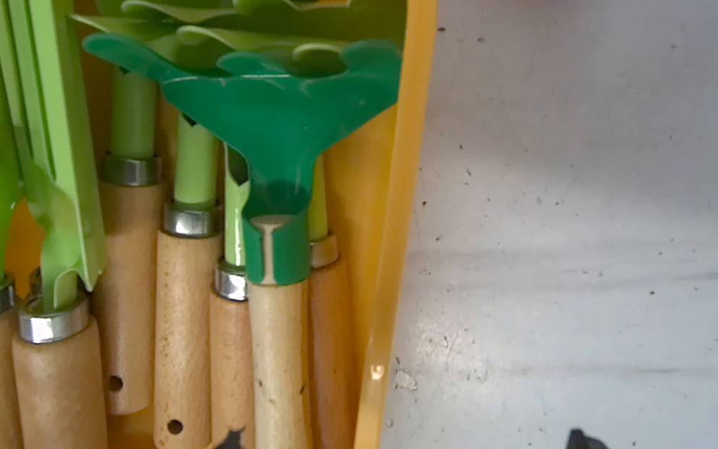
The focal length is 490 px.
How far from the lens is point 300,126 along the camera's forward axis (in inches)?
5.19

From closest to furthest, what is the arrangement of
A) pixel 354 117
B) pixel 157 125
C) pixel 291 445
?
pixel 354 117 < pixel 291 445 < pixel 157 125

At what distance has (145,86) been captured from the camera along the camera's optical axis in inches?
6.46

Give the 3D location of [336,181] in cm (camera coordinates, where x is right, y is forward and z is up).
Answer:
(-0.7, 16.8, 1.4)

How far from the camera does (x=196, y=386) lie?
0.595 feet

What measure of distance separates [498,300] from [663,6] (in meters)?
0.103

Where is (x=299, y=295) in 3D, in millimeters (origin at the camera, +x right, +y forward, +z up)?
(-16, 147, -19)

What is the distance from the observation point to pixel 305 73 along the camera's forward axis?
12.5cm

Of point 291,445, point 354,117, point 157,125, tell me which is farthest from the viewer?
point 157,125

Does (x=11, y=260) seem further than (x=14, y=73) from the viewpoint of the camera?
Yes

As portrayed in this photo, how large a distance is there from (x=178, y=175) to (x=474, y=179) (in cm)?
9.7

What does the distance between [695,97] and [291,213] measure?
0.420ft

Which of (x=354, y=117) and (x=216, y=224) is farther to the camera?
(x=216, y=224)

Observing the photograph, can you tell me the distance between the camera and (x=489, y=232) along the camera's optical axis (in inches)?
6.52

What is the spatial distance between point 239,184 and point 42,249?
67mm

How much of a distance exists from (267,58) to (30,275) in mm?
112

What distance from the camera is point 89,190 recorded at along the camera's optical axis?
15.4cm

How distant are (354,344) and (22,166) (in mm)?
113

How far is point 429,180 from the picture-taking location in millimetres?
166

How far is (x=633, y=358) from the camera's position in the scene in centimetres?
16.4

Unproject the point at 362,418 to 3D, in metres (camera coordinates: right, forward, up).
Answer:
(0.002, 0.117, -0.042)

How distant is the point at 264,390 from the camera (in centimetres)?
15.0

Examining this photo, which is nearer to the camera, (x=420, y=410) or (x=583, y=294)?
(x=583, y=294)
